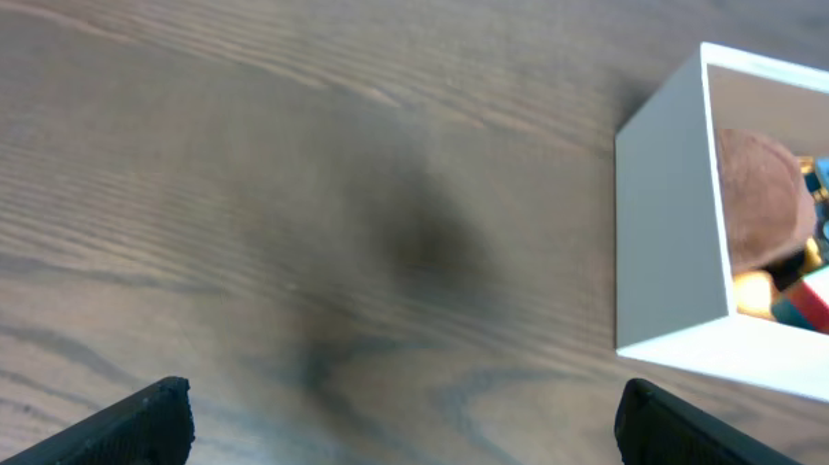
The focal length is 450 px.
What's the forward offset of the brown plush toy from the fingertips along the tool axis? Around 18.3 centimeters
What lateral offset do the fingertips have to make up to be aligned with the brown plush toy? Right: 22.2 centimeters
